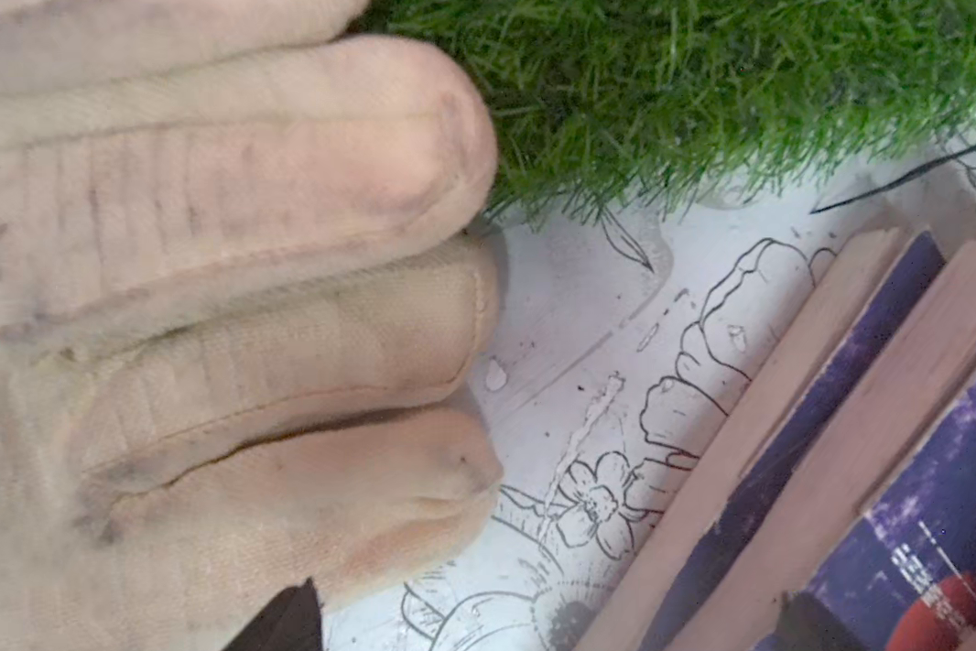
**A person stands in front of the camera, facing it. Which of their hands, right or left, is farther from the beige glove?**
left

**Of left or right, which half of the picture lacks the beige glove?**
right

